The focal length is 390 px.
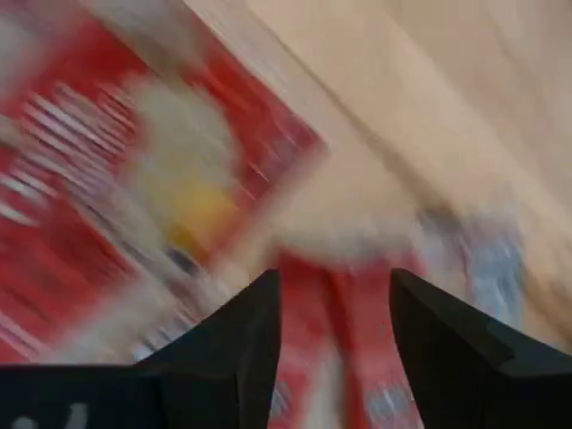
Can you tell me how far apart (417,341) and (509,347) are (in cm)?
2.6

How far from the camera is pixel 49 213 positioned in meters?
0.142

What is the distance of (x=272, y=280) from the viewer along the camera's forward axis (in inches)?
3.82

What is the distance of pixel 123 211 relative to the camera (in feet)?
0.489

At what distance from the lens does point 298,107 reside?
0.178 metres

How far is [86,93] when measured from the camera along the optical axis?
0.454 ft

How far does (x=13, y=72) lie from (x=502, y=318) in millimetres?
250

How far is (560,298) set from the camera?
0.702ft

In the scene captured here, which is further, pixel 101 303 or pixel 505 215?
pixel 505 215

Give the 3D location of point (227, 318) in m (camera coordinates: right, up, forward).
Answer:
(-0.011, -0.020, 0.074)

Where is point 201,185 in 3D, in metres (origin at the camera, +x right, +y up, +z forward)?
(-0.034, 0.012, 0.159)

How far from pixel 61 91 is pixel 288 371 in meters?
0.145

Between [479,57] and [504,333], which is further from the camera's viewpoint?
[479,57]

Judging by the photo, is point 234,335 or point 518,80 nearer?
point 234,335

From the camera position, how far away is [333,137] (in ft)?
0.598

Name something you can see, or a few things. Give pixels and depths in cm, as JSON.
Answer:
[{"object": "popcorn bags", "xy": [105, 203], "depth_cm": 14.7}]

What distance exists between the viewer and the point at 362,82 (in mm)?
181

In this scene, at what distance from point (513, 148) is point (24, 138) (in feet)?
0.717
